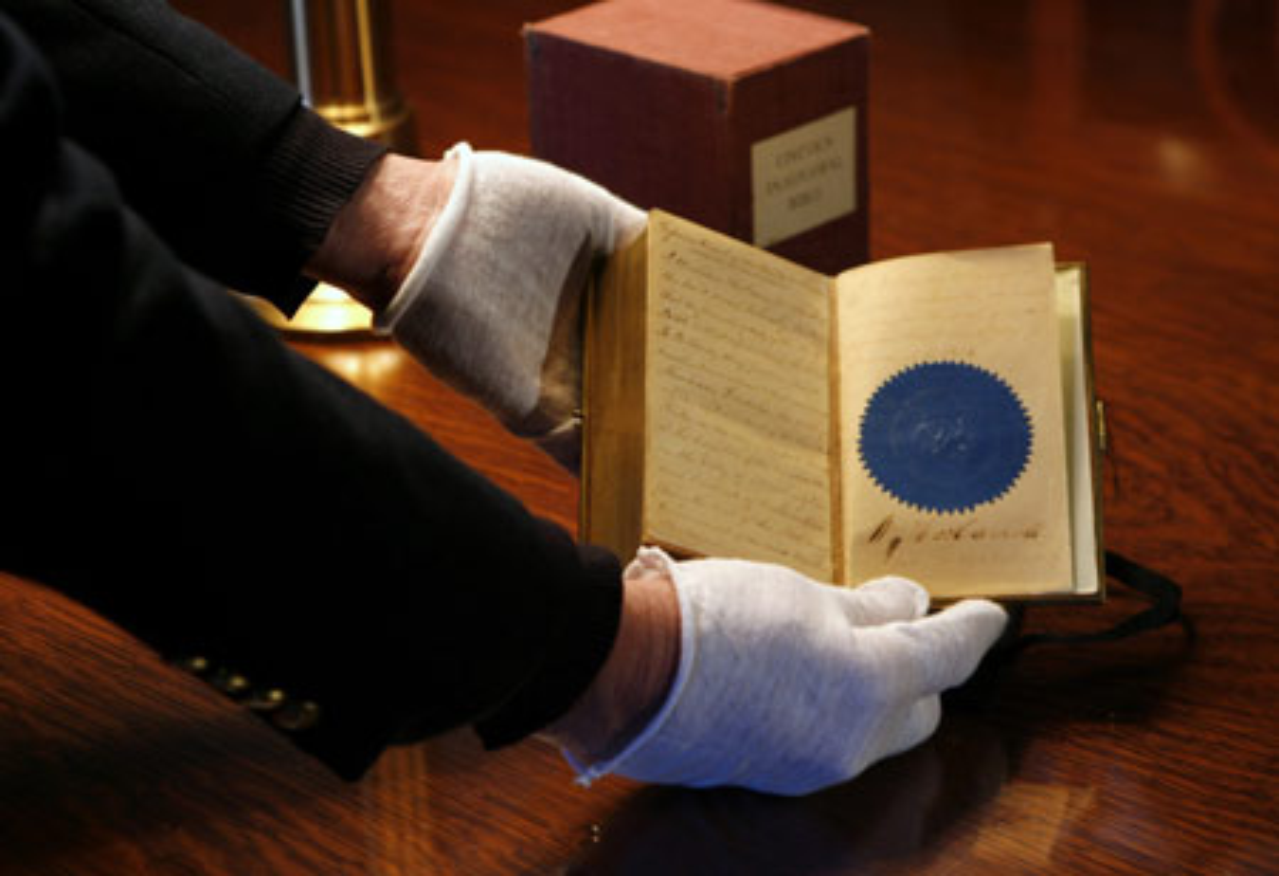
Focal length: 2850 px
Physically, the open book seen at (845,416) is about 20.8 cm in length.
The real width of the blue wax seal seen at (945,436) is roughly 6.1 cm.
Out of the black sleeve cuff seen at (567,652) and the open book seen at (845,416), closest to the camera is the black sleeve cuff.
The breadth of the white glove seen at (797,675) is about 8.1 cm.
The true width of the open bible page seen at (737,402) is 7.5 cm.
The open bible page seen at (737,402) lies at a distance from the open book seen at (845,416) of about 5.0 cm.
